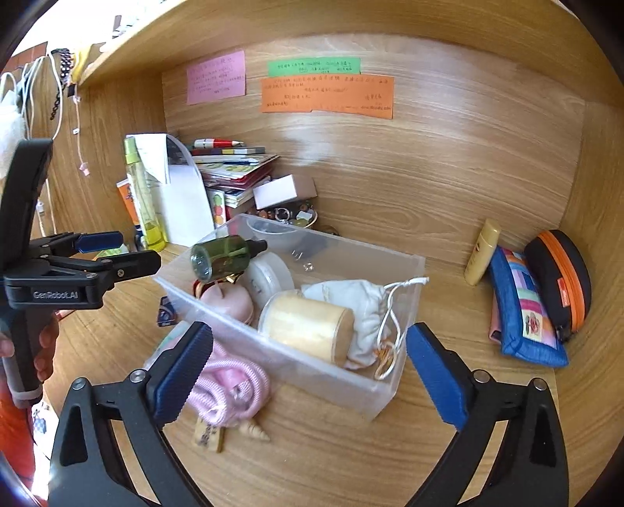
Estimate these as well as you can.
In this image, is the spot at pixel (288, 217) over 0.2 m away from the camera? Yes or no?

yes

Is the spot at pixel (385, 281) nearer than 0.5 m to the camera or not? Yes or no?

yes

what depth is the spot at pixel (288, 114) at

0.333 m

Work out how far the spot at pixel (354, 172) is from the camera's viewpoint.

0.350 m

Can you tell how far the spot at pixel (163, 150) is from the camera?

0.235 m

